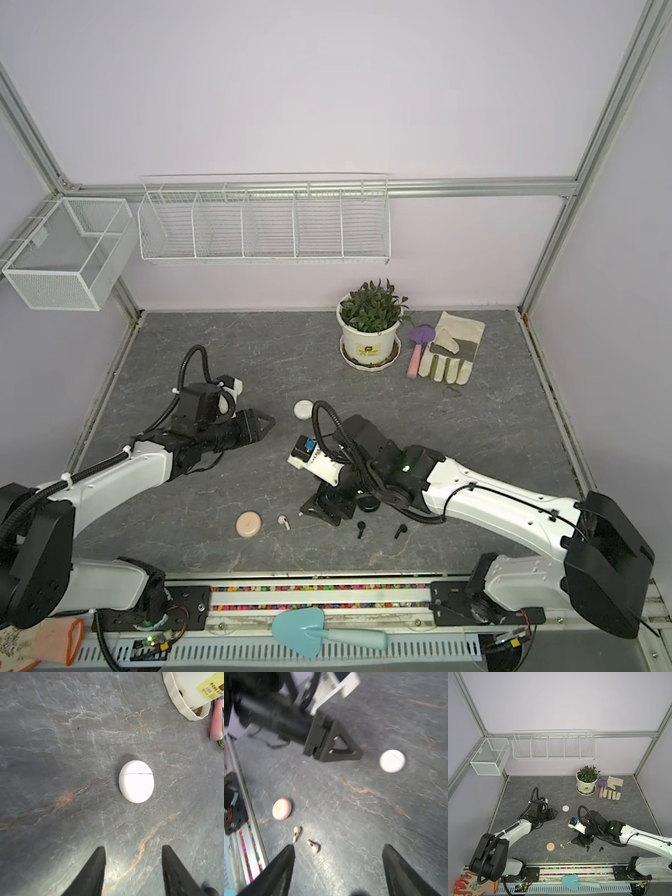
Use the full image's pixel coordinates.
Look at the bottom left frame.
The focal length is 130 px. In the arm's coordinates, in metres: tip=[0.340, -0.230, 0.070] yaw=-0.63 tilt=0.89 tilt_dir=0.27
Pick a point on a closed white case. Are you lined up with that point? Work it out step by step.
Closed white case: pixel (136, 781)
Going straight down, the gripper lands at: (101, 840)
Offset right in the picture: about 0.032 m
Offset up in the picture: about 0.060 m
Picture right, in the arm's axes = (cos(yaw), sin(yaw)) = (cos(-0.63), sin(-0.63)) = (0.808, -0.589)
Picture up, in the arm's axes = (-sin(yaw), cos(yaw)) = (0.589, 0.808)
Move = offset right * picture right + offset up * picture up = 0.032 * (0.808, -0.589) + 0.060 * (0.589, 0.808) = (0.061, 0.030) m
Target = tip + move = (0.340, -0.230) + (0.061, 0.030) = (0.401, -0.200) m
Length of the move = sqrt(0.061^2 + 0.030^2) = 0.068 m
Lined up (within 0.02 m)? 0.068 >= 0.02, so no
